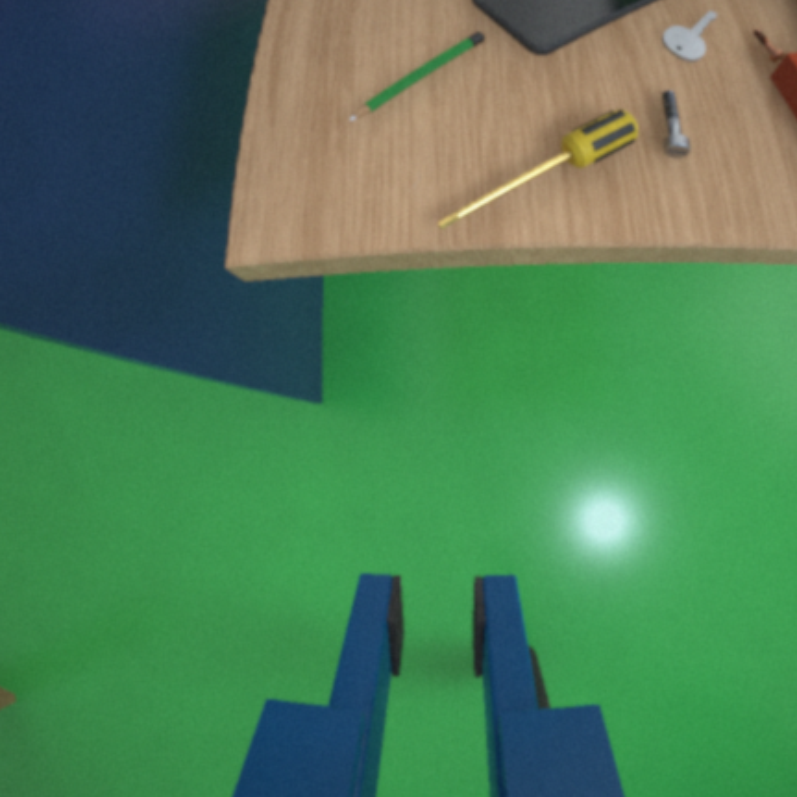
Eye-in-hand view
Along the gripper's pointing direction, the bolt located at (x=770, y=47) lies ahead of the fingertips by 18.1 cm.
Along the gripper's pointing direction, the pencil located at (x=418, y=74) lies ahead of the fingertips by 17.6 cm.
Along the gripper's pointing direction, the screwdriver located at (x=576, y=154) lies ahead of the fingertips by 14.0 cm.
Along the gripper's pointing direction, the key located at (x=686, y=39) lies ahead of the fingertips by 18.7 cm.
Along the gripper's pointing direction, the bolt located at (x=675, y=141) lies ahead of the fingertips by 14.3 cm.
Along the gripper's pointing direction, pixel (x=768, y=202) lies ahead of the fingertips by 14.4 cm.
